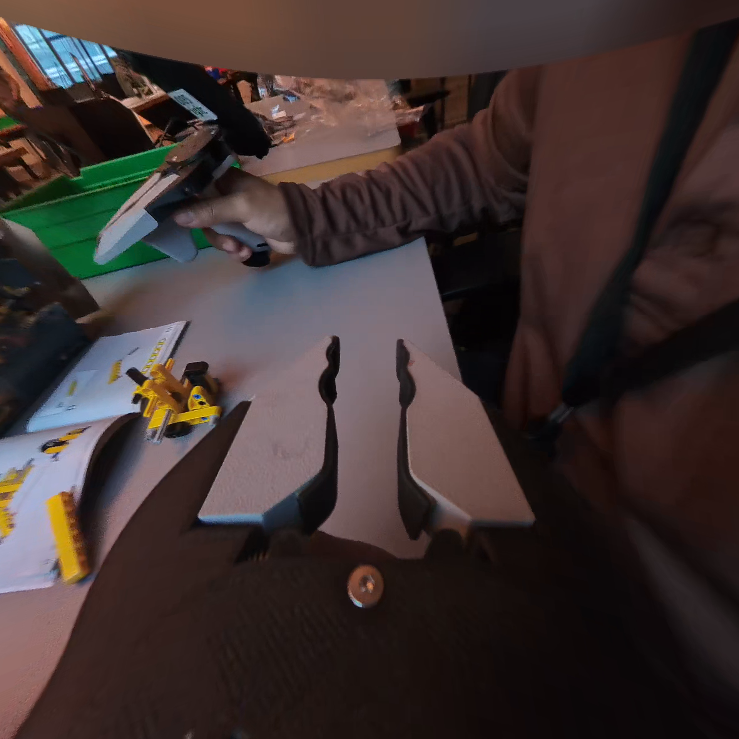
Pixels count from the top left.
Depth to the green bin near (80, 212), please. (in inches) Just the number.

15.6

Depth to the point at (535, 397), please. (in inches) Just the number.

9.7

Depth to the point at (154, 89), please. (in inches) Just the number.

111.7

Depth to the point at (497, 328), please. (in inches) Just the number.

16.3

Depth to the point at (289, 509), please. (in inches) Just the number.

2.6

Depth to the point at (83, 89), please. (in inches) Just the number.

141.0

